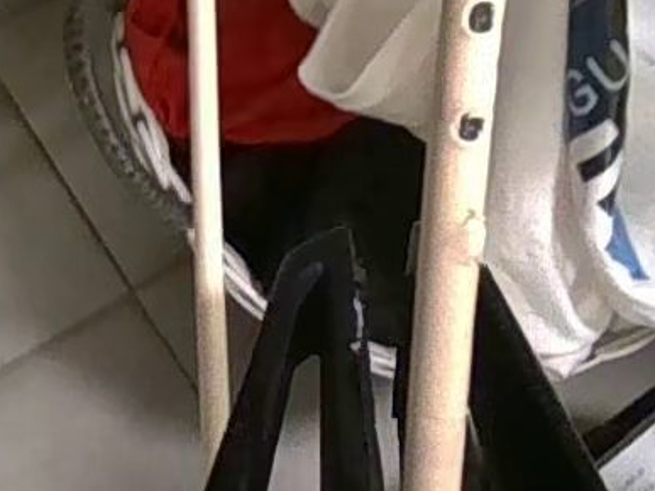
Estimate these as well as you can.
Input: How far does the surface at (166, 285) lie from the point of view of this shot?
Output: 86.3cm
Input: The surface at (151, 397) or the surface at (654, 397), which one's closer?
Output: The surface at (654, 397)
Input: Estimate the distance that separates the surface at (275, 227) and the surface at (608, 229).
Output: 19.6cm
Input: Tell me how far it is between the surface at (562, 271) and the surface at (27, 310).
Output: 49.8cm
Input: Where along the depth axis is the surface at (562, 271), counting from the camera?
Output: 46.0cm
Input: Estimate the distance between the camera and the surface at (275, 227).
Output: 58.9cm
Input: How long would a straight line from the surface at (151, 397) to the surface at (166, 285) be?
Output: 8.9cm
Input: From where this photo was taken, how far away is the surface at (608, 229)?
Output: 45.3cm
